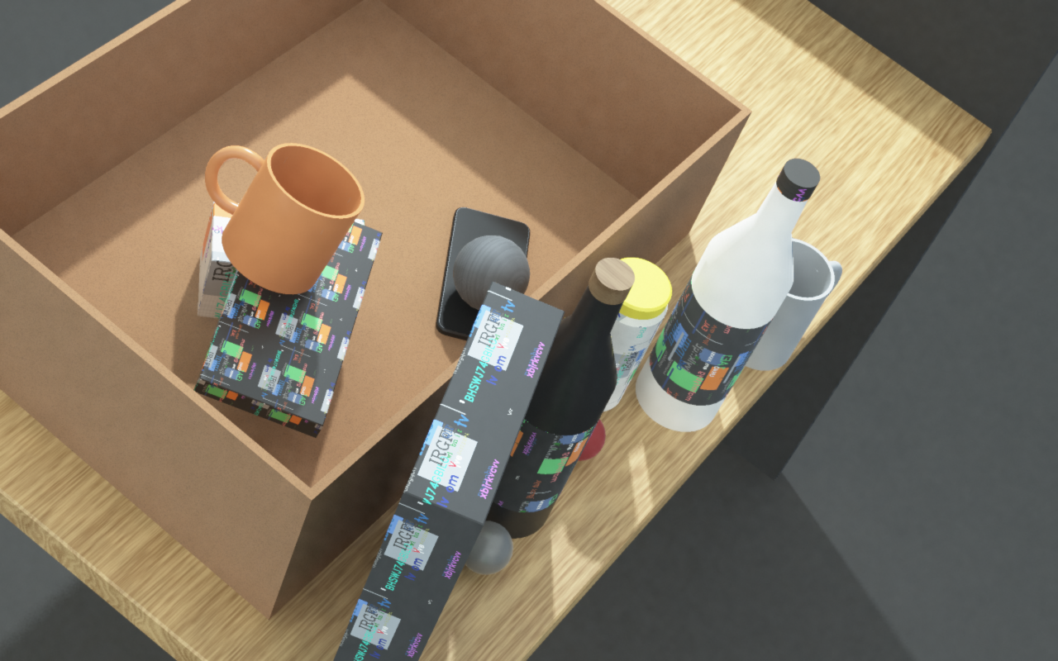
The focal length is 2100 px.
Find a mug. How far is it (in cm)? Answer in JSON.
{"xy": [280, 224], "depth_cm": 160.4}
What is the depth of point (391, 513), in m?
1.698
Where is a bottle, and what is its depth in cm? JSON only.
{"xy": [726, 308], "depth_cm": 170.5}
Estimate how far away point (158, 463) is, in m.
1.581
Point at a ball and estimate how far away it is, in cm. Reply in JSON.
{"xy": [488, 267], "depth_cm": 179.1}
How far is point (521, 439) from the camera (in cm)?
161.7
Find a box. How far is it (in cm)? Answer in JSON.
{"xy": [453, 479], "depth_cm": 134.3}
